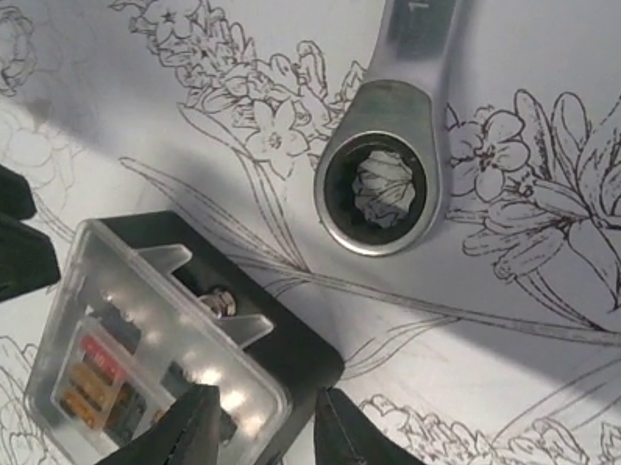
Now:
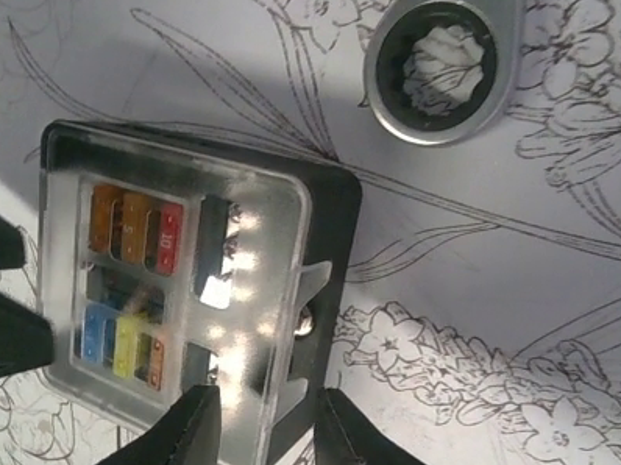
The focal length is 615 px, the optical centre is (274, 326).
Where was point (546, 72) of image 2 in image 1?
[476, 179]
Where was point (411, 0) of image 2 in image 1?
[344, 134]
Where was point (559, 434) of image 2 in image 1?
out of view
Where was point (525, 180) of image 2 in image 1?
[475, 275]
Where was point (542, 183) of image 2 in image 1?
[491, 277]
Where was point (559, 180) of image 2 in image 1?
[505, 273]
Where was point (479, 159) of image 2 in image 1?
[432, 261]
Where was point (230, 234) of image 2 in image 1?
moved
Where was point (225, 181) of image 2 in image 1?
moved
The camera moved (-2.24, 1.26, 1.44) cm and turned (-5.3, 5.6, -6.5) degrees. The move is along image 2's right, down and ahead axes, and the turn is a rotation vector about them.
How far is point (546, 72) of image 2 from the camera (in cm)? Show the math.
In image 1: (476, 179)
Lens distortion: small
With the camera's turn undone = (476, 179) rotated by (5.3, -5.6, 6.5) degrees = (434, 143)
Shift in x = 434 - 546 = -112 px
Pixels from centre = 434 - 274 = 160 px
Depth = (focal length * move right - pixels from centre * move ahead) / shift = (615 * (-2.24) - 160 * 1.44) / (-112) = (-1377.6 - 230.4) / (-112) = -1608 / (-112) = 14.4 cm
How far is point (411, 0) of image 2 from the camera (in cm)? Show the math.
In image 1: (344, 134)
Lens distortion: small
With the camera's turn undone = (344, 134) rotated by (5.3, -5.6, 6.5) degrees = (310, 78)
Shift in x = 310 - 411 = -101 px
Pixels from centre = 310 - 274 = 36 px
Depth = (focal length * move right - pixels from centre * move ahead) / shift = (615 * (-2.24) - 36 * 1.44) / (-101) = (-1377.6 - 51.84) / (-101) = -1429.44 / (-101) = 14.2 cm
